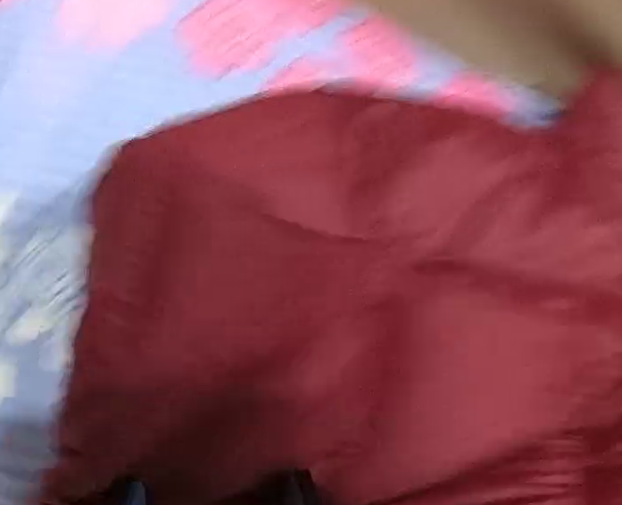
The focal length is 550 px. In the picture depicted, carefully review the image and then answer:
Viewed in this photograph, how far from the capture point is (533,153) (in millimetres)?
177

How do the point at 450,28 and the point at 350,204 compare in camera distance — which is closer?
the point at 350,204

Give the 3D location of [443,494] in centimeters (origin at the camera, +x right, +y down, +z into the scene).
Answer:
(3.3, 5.4, 11.6)

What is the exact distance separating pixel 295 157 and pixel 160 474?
0.303 ft

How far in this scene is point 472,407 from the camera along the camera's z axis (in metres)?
0.124

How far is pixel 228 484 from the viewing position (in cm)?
11.1

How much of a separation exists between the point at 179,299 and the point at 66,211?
5.3 cm

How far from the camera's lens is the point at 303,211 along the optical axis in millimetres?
146

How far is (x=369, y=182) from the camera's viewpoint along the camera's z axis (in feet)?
0.508

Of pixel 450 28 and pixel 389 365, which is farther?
pixel 450 28

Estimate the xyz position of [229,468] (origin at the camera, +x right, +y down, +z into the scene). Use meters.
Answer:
(-0.017, 0.047, 0.112)

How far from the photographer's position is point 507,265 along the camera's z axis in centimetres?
15.2

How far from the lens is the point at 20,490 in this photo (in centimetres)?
11.6

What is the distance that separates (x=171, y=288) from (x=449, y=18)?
18.4 cm

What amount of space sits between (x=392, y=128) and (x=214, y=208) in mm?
64

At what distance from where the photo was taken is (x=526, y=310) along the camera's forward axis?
0.464ft

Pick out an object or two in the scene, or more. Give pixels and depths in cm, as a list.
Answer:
- maroon jacket (523,340): 13.6 cm

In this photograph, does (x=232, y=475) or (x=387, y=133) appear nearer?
(x=232, y=475)
